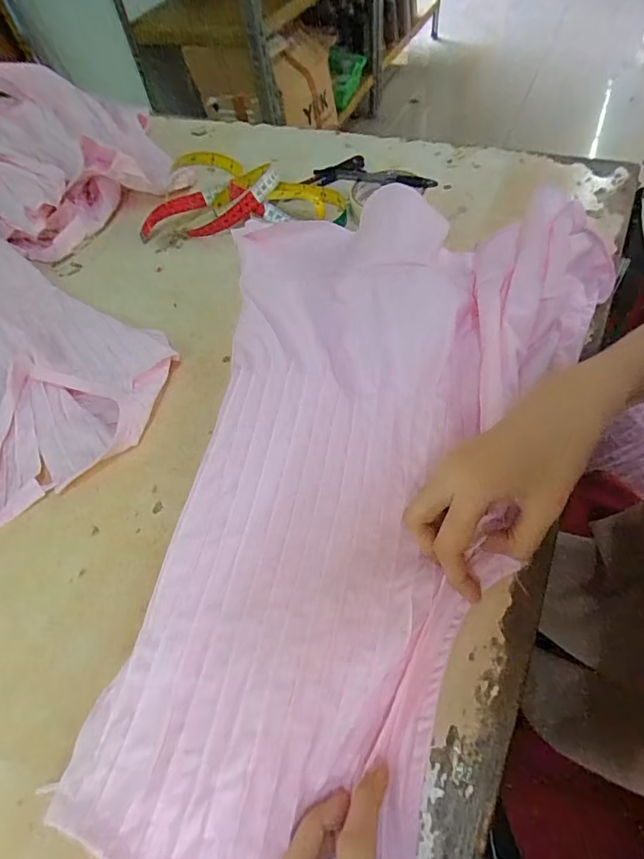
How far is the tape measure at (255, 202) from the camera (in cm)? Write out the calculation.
Edge pixels: (144, 220), (346, 207)
Real size ≈ 25.5 cm
Apparent size = √((346 − 144)² + (220 − 207)²) = 202 px
Focal length ≈ 450 px
Distance = focal length × real size ÷ apparent size = 450 × 25.5 ÷ 202 = 56.8 cm
